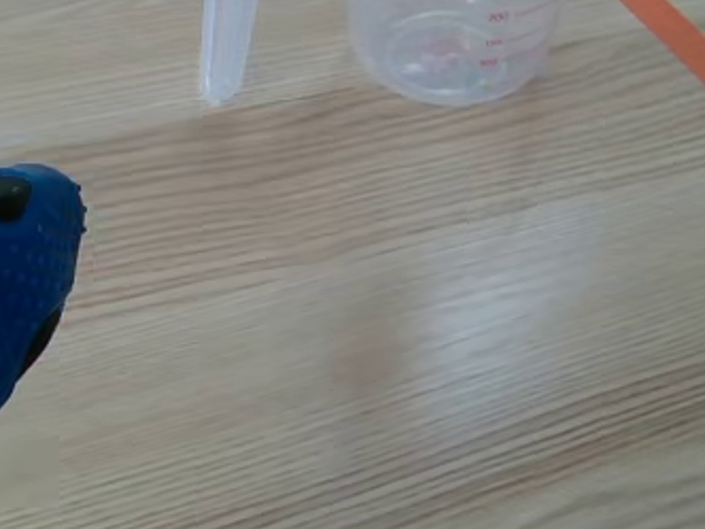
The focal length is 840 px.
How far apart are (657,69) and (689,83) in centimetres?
1.4

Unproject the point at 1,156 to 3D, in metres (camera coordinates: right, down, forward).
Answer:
(-0.124, -0.038, 0.290)

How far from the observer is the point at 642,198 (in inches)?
11.26

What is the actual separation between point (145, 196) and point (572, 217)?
143 mm

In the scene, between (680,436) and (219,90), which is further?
(219,90)

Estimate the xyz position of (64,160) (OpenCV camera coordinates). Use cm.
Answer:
(-10.1, -3.7, 29.0)

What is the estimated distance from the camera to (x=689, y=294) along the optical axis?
0.854 ft

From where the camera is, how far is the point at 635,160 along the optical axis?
0.976ft

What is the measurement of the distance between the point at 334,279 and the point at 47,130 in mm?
124

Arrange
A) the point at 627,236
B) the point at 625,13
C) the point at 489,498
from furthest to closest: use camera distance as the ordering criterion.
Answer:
the point at 625,13 > the point at 627,236 > the point at 489,498

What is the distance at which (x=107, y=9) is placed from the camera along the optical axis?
0.347 m

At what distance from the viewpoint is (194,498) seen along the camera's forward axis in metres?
0.215

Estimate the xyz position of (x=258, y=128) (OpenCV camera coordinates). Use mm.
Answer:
(-35, -50, 303)

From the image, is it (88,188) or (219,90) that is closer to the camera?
(88,188)

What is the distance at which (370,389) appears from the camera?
237mm

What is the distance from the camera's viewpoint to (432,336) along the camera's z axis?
248mm

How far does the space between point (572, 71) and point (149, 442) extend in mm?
215

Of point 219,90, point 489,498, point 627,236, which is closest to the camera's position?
point 489,498

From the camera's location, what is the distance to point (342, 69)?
1.069ft

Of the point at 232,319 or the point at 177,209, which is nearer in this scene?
the point at 232,319

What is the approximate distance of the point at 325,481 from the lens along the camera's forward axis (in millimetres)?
219

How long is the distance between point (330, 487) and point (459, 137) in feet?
0.464

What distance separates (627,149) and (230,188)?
14.3 cm
